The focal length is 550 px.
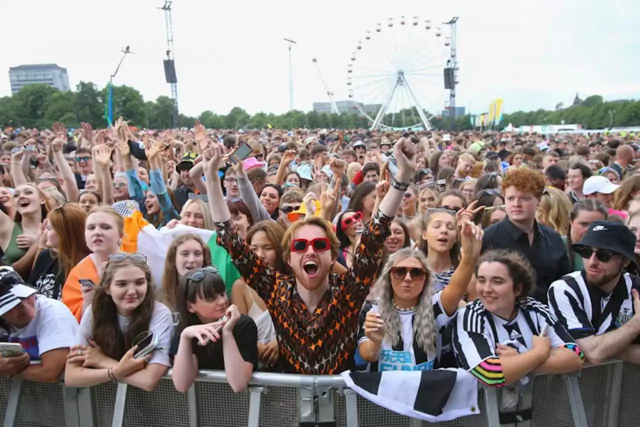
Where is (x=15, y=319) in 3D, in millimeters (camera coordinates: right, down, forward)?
(-1577, 546, 2852)

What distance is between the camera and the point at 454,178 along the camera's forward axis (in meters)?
8.09

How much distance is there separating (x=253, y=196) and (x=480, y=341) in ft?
8.77

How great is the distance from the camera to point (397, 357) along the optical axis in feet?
9.26

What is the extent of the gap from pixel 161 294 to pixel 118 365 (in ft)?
3.49

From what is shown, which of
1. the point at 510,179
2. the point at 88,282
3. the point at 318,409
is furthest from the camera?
the point at 510,179

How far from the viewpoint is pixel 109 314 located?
2.96 m

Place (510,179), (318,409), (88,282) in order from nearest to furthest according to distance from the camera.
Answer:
(318,409) → (88,282) → (510,179)

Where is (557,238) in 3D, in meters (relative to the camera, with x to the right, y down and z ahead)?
(1.71, 0.18, 3.97)

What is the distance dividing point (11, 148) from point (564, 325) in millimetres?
10986

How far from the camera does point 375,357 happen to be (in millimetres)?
2742

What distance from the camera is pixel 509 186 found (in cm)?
402

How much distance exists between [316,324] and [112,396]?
3.60 ft

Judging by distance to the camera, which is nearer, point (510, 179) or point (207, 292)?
point (207, 292)

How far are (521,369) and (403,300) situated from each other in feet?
2.30

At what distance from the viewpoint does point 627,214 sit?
4.71 meters

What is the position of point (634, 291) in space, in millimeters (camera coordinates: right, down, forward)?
(1682, 417, 2945)

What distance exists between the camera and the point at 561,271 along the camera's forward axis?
12.4 ft

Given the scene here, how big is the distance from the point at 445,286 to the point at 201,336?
177 cm

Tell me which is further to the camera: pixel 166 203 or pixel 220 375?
pixel 166 203

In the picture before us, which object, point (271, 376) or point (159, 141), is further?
point (159, 141)

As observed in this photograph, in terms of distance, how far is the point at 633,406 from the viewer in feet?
9.56

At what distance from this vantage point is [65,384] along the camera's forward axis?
2770 millimetres
